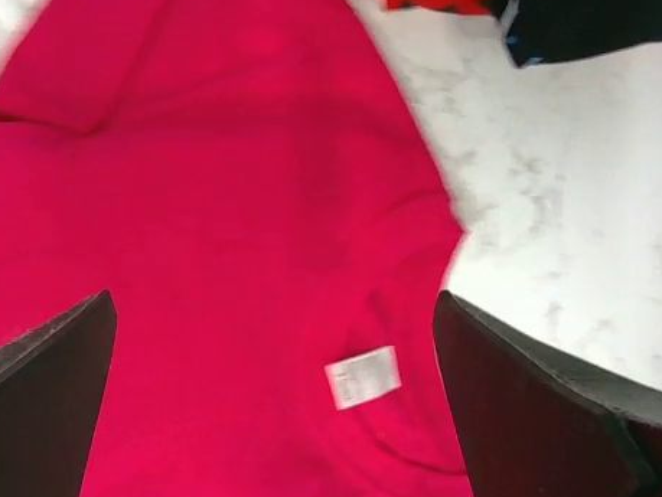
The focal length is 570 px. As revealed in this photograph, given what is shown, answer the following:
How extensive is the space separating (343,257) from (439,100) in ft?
0.343

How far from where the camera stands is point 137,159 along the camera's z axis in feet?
1.004

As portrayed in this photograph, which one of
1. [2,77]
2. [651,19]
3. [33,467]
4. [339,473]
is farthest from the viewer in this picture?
[339,473]

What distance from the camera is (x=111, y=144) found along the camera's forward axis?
11.98 inches

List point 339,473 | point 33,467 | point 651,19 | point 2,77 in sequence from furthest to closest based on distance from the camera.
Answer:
point 339,473 > point 2,77 > point 651,19 > point 33,467

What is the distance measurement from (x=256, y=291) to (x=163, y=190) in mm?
77

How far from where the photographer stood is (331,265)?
0.324 m

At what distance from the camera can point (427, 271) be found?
1.084 feet

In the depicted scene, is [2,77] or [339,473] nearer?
[2,77]

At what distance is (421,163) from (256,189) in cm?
9.5

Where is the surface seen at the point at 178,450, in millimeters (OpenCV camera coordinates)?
(-89, 117, 324)

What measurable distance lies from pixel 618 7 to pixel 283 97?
0.540 feet

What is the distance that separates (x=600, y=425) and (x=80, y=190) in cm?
29.4

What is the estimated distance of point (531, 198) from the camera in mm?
336

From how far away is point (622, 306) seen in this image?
34.7cm

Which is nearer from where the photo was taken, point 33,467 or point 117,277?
point 33,467

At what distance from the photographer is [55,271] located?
308 millimetres

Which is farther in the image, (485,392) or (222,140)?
(222,140)

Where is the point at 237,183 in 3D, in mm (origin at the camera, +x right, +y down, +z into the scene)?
(-53, -37, 314)

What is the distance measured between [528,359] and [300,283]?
226 millimetres

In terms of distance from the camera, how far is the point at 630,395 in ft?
0.286

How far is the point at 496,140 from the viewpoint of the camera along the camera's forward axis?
1.084ft

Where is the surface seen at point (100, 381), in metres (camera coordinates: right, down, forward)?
(-0.057, 0.033, 0.135)
